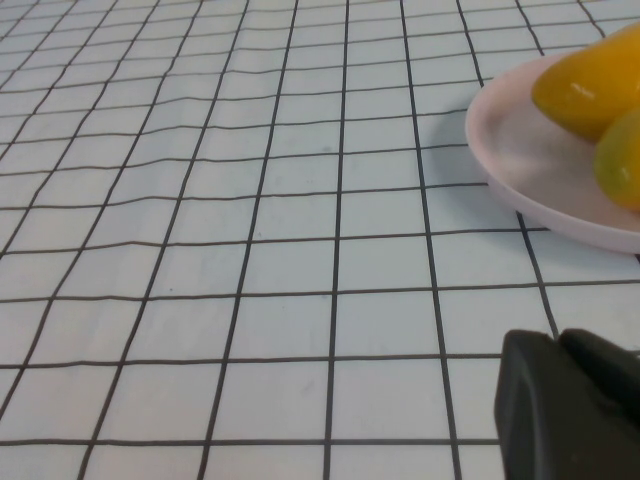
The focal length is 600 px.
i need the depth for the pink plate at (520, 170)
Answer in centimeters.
34.8 centimeters.

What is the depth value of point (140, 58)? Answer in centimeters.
53.5 centimeters.

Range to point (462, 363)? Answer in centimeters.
26.1 centimeters.

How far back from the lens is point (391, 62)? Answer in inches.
18.7 inches.

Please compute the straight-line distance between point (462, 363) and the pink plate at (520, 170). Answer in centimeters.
13.9 centimeters.

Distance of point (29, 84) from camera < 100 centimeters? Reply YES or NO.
YES.

